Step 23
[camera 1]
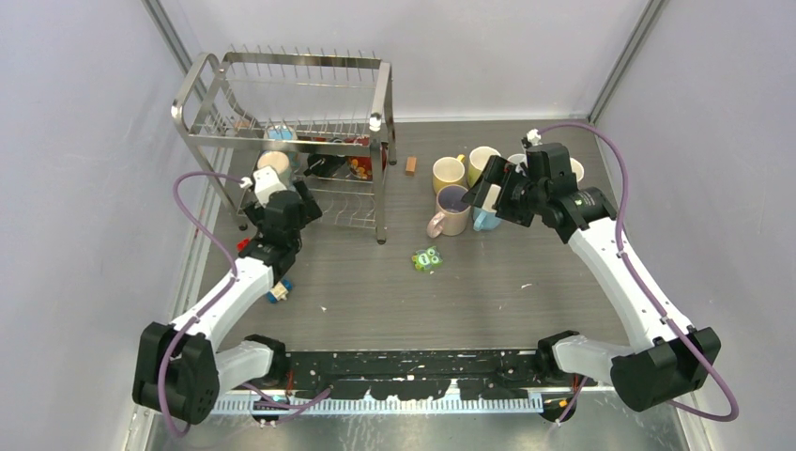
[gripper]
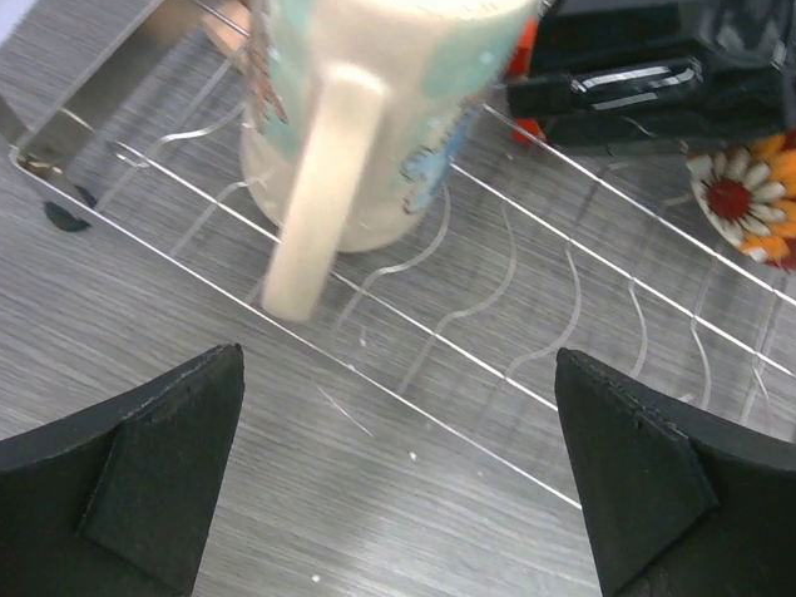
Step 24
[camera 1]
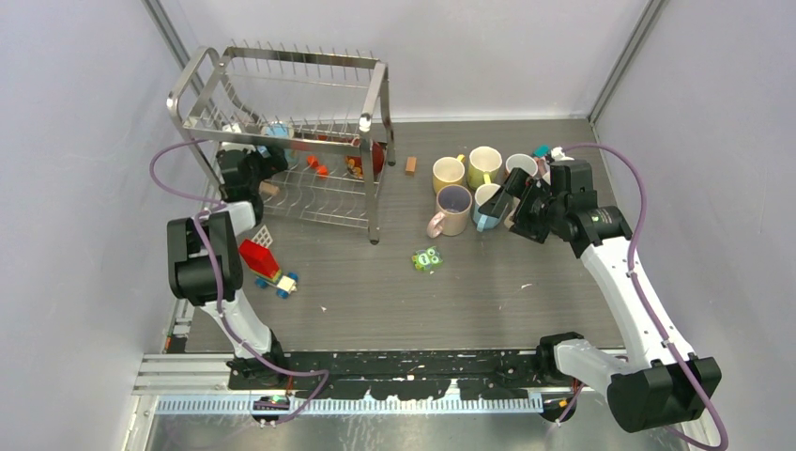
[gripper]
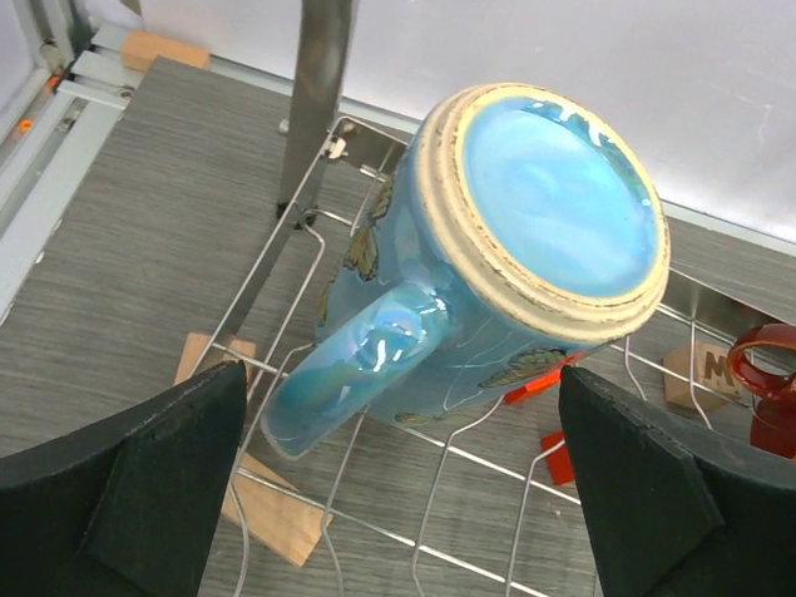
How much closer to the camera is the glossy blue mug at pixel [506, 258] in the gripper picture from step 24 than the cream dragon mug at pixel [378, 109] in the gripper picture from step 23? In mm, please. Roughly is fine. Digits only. 21
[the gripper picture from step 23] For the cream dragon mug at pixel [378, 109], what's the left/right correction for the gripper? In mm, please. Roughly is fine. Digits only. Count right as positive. -5
